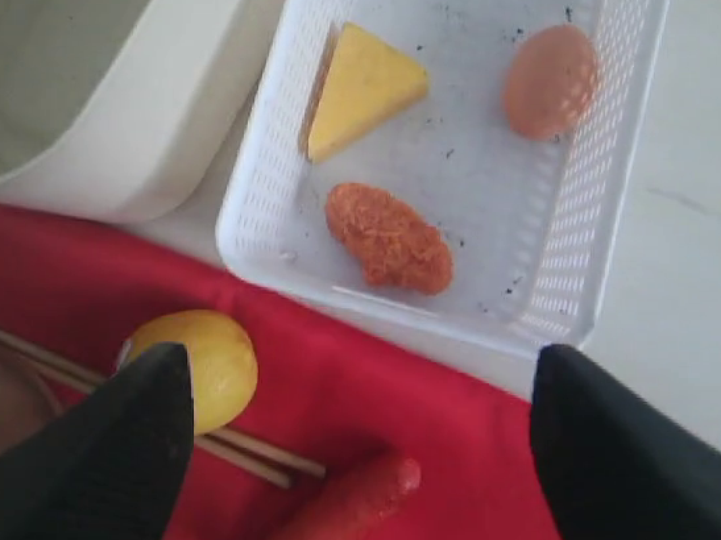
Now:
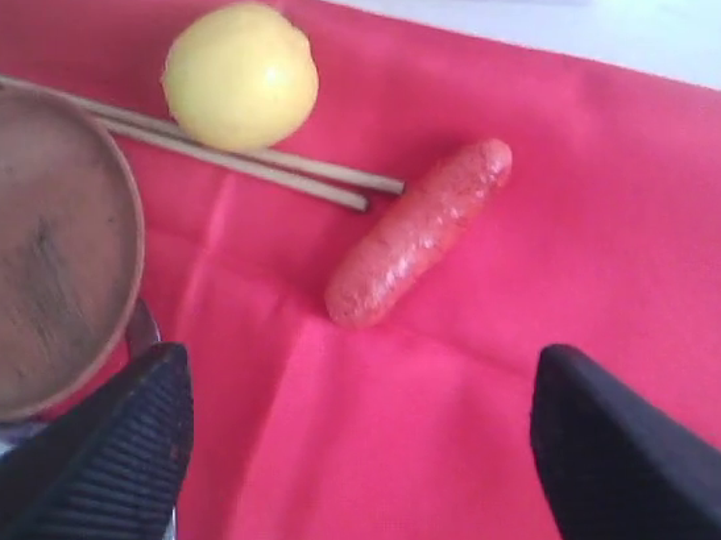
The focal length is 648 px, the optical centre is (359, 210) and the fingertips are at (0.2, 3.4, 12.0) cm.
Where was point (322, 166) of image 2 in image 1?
[256, 443]
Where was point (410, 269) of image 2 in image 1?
out of view
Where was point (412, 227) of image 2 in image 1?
[330, 533]
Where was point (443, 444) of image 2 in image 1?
out of view
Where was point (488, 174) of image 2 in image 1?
[399, 495]
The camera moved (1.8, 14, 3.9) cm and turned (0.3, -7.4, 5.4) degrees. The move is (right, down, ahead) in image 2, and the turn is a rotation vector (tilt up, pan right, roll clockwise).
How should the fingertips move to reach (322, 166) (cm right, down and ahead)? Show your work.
Same point in image 1: (256, 443)
Lens distortion: small
Without the rotation = (256, 443) rotated by (-0.3, 7.4, -5.4) degrees = (363, 449)
Parallax in y = 449 - 166 = 283 px
Pixels from centre = 449 - 210 = 239 px
Depth = (focal length × move down - pixels from centre × move ahead) / parallax = (648 × 14 - 239 × 3.9) / 283 = (9072 - 932.1) / 283 = 8139.9 / 283 = 28.8 cm
Right of the camera = (x - centre x) × depth / focal length = (322 - 359) × 28.8 / 648 = -1.6 cm
Down from the camera = (y - centre y) × depth / focal length = (166 - 210) × 28.8 / 648 = -2.0 cm
Offset = (right, down, depth) - fingertips = (-1.6, -2.0, 28.8) - (0.2, 3.4, 12.0) = (-1.8, -5.4, 16.8) cm
Between the fingers? no
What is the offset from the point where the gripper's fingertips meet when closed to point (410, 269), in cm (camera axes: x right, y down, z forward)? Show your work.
Same point in image 1: out of view, so can't triangulate
Depth by eye ≈ 25.5 cm
Right of the camera = (x - centre x) × depth / focal length = (410 - 359) × 25.5 / 648 = 2.0 cm
Down from the camera = (y - centre y) × depth / focal length = (269 - 210) × 25.5 / 648 = 2.3 cm
Offset = (right, down, depth) - fingertips = (2.0, 2.3, 25.5) - (0.2, 3.4, 12.0) = (1.8, -1.1, 13.5) cm
Between the fingers? no
